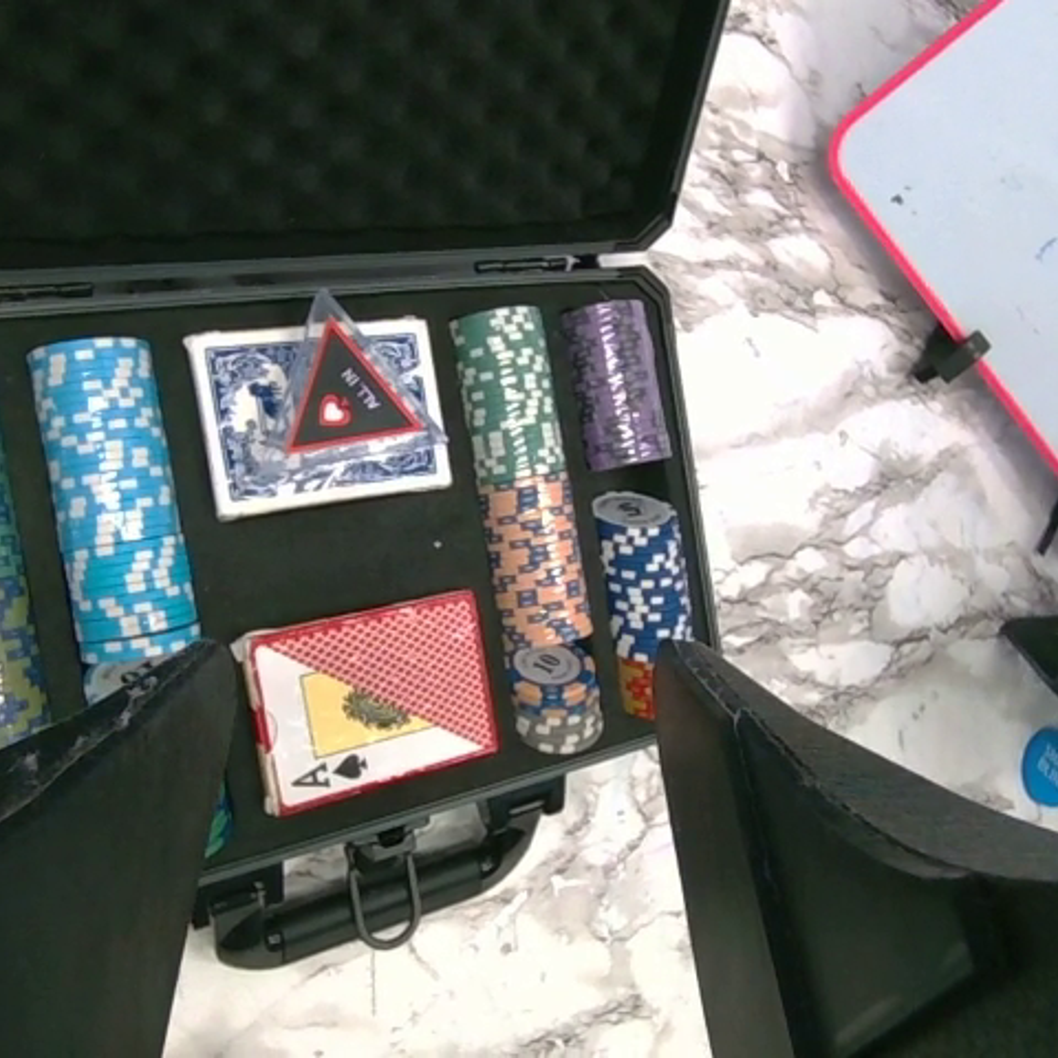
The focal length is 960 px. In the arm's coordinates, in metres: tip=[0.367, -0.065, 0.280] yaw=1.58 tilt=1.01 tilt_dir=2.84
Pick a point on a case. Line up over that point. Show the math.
Case: pixel (433, 884)
Where the gripper would land: (185, 628)
Offset right in the picture ≈ 0.100 m
Offset up in the picture ≈ -0.110 m
Picture right, in the arm's axes = (cos(yaw), sin(yaw)) = (cos(1.58), sin(1.58)) = (-0.009, 1.000)
Picture up, in the arm's axes = (-sin(yaw), cos(yaw)) = (-1.000, -0.009)
Move = offset right * picture right + offset up * picture up = 0.100 * (-0.009, 1.000) + (-0.110) * (-1.000, -0.009) = (0.109, 0.101) m
New position = tip + move = (0.367, -0.065) + (0.109, 0.101) = (0.476, 0.036) m
Distance to move = sqrt(0.109^2 + 0.101^2) = 0.149 m
Lined up before moving (within 0.02 m)? 0.149 >= 0.02, so no
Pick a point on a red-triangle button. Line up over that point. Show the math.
Red-triangle button: pixel (338, 397)
Where the gripper would land: (185, 628)
Offset right in the picture ≈ 0.041 m
Offset up in the picture ≈ 0.083 m
Picture right, in the arm's axes = (cos(yaw), sin(yaw)) = (cos(1.58), sin(1.58)) = (-0.009, 1.000)
Picture up, in the arm's axes = (-sin(yaw), cos(yaw)) = (-1.000, -0.009)
Move = offset right * picture right + offset up * picture up = 0.041 * (-0.009, 1.000) + 0.083 * (-1.000, -0.009) = (-0.083, 0.040) m
New position = tip + move = (0.367, -0.065) + (-0.083, 0.040) = (0.284, -0.025) m
Distance to move = sqrt((-0.083)^2 + 0.040^2) = 0.092 m
Lined up before moving (within 0.02 m)? 0.092 >= 0.02, so no
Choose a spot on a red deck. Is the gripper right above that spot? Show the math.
Red deck: pixel (371, 693)
Where the gripper would land: (185, 628)
Offset right in the picture ≈ 0.058 m
Offset up in the picture ≈ -0.024 m
Picture right, in the arm's axes = (cos(yaw), sin(yaw)) = (cos(1.58), sin(1.58)) = (-0.009, 1.000)
Picture up, in the arm's axes = (-sin(yaw), cos(yaw)) = (-1.000, -0.009)
Move = offset right * picture right + offset up * picture up = 0.058 * (-0.009, 1.000) + (-0.024) * (-1.000, -0.009) = (0.023, 0.058) m
New position = tip + move = (0.367, -0.065) + (0.023, 0.058) = (0.390, -0.007) m
Distance to move = sqrt(0.023^2 + 0.058^2) = 0.062 m
Lined up (within 0.02 m)? 0.062 >= 0.02, so no
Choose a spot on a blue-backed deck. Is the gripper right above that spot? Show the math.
Blue-backed deck: pixel (236, 430)
Where the gripper would land: (185, 628)
Offset right in the picture ≈ 0.007 m
Offset up in the picture ≈ 0.070 m
Picture right, in the arm's axes = (cos(yaw), sin(yaw)) = (cos(1.58), sin(1.58)) = (-0.009, 1.000)
Picture up, in the arm's axes = (-sin(yaw), cos(yaw)) = (-1.000, -0.009)
Move = offset right * picture right + offset up * picture up = 0.007 * (-0.009, 1.000) + 0.070 * (-1.000, -0.009) = (-0.070, 0.006) m
New position = tip + move = (0.367, -0.065) + (-0.070, 0.006) = (0.297, -0.059) m
Distance to move = sqrt((-0.070)^2 + 0.006^2) = 0.070 m
Lined up (within 0.02 m)? 0.070 >= 0.02, so no
